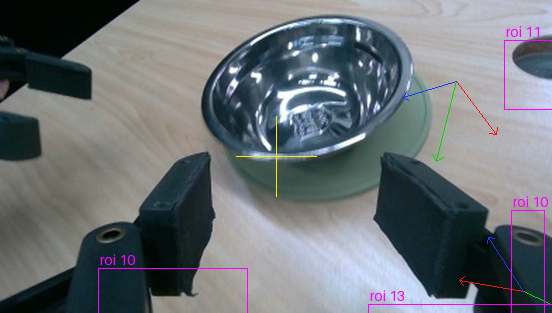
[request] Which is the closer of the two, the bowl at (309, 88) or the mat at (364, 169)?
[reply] the mat
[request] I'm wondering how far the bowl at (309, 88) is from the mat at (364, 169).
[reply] 0.083 metres
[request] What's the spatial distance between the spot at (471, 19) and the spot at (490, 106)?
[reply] 0.105 metres
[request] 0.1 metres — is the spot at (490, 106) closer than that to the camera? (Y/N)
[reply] N
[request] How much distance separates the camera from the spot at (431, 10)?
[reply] 0.288 metres
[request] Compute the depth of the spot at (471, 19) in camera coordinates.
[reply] 0.266 metres
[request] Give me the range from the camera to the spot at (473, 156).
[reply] 0.190 metres
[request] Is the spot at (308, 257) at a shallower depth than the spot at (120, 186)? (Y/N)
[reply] Y
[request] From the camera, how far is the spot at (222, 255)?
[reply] 0.193 metres
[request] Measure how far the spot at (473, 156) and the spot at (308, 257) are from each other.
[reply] 0.119 metres
